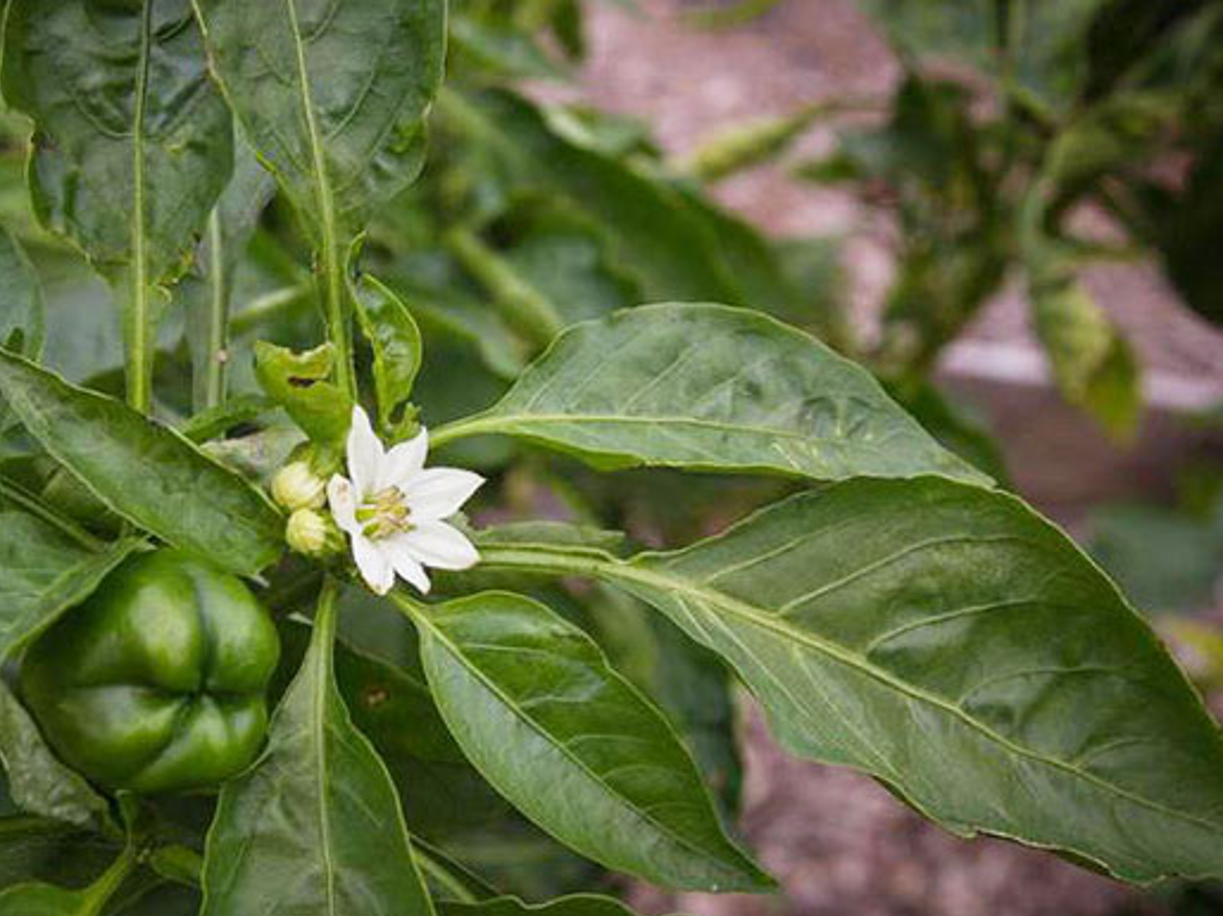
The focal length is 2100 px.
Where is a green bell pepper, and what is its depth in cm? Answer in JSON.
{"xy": [155, 676], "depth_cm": 31.5}
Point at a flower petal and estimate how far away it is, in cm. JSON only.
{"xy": [362, 453], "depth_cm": 33.8}
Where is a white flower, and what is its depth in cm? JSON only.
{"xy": [398, 510], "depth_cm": 34.1}
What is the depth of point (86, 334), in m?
0.452
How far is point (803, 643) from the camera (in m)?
0.344
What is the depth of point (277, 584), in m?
0.355
